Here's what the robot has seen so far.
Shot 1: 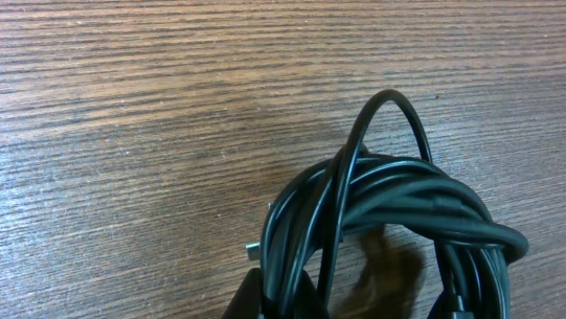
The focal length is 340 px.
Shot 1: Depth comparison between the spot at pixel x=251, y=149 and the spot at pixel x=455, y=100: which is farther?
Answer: The spot at pixel x=455, y=100
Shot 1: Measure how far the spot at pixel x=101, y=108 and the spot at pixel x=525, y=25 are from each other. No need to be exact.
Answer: 0.20 m
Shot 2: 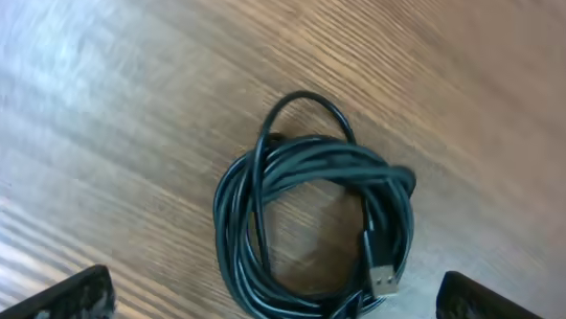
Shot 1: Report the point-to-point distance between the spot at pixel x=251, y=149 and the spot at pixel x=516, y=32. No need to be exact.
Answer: 0.15 m
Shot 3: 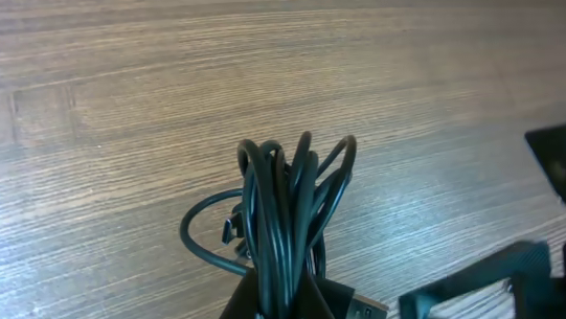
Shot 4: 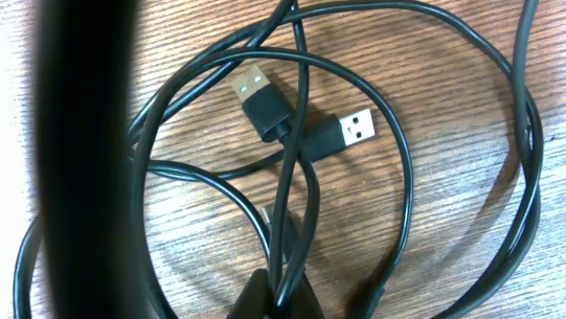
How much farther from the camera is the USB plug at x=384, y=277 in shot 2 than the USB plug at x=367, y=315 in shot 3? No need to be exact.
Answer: 0.03 m
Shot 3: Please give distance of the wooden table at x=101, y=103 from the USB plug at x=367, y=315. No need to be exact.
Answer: 0.23 m
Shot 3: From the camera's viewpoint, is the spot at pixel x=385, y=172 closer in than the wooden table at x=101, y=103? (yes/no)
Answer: No
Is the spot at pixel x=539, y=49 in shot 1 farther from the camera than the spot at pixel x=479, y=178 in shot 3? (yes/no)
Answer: No
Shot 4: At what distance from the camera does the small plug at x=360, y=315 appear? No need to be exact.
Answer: 0.13 m
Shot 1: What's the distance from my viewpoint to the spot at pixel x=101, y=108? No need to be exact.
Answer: 0.11 m
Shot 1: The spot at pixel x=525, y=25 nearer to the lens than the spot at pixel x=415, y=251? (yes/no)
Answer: No
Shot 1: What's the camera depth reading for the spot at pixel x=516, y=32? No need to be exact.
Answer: 0.17 m
